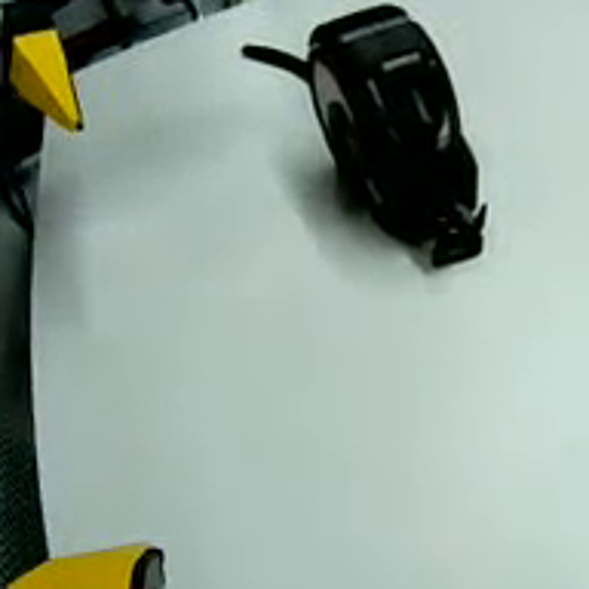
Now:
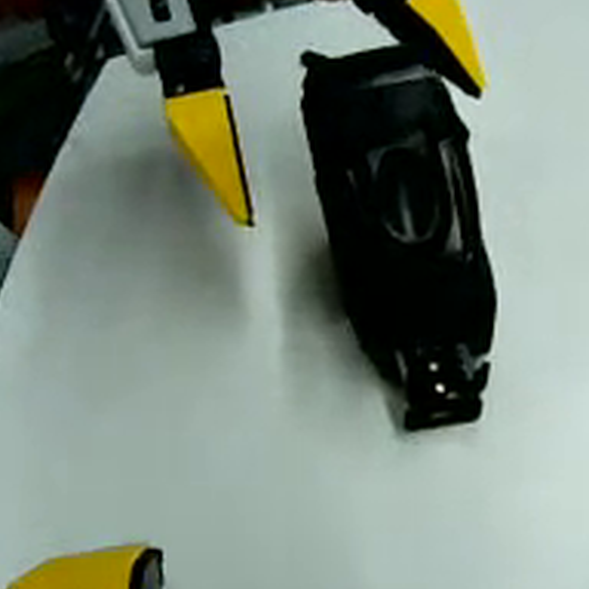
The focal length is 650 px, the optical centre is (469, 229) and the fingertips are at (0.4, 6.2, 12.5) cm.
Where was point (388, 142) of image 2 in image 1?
[391, 65]
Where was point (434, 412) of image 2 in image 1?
[451, 249]
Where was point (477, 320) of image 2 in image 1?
[465, 184]
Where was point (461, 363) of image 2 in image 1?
[461, 215]
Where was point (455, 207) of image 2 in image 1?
[445, 103]
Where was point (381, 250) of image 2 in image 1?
[385, 149]
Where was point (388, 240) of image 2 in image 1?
[389, 141]
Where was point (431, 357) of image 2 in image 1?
[438, 214]
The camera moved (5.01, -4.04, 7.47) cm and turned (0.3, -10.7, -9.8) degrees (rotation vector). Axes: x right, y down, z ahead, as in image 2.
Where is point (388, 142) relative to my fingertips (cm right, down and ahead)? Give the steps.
In image 1: (391, 65)
Lens distortion: small
Without the rotation = (391, 65) rotated by (-0.3, 10.7, 9.8) degrees = (541, 68)
Parallax in x = 541 - 388 = 153 px
Pixels from centre = 541 - 469 = 72 px
Depth = (focal length × move right - pixels from centre × move ahead) / parallax = (650 × 5.01 - 72 × 7.47) / 153 = (3256.5 - 537.84) / 153 = 2718.66 / 153 = 17.8 cm
Right of the camera = (x - centre x) × depth / focal length = (388 - 469) × 17.8 / 650 = -2.2 cm
Down from the camera = (y - centre y) × depth / focal length = (142 - 229) × 17.8 / 650 = -2.4 cm
From the fingertips = (right, down, depth) - fingertips = (-2.2, -2.4, 17.8) - (0.4, 6.2, 12.5) = (-2.6, -8.6, 5.3) cm
Between the fingers? no
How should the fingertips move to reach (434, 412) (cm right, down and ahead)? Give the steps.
In image 1: (451, 249)
Lens distortion: small
Without the rotation = (451, 249) rotated by (-0.3, 10.7, 9.8) degrees = (569, 260)
Parallax in y = 260 - 412 = -152 px
Pixels from centre = 260 - 229 = 31 px
Depth = (focal length × move down - pixels from centre × move ahead) / parallax = (650 × (-4.04) - 31 × 7.47) / (-152) = (-2626 - 231.57) / (-152) = -2857.57 / (-152) = 18.8 cm
Right of the camera = (x - centre x) × depth / focal length = (434 - 469) × 18.8 / 650 = -1.0 cm
Down from the camera = (y - centre y) × depth / focal length = (412 - 229) × 18.8 / 650 = 5.3 cm
From the fingertips = (right, down, depth) - fingertips = (-1.0, 5.3, 18.8) - (0.4, 6.2, 12.5) = (-1.4, -0.9, 6.3) cm
Between the fingers? no
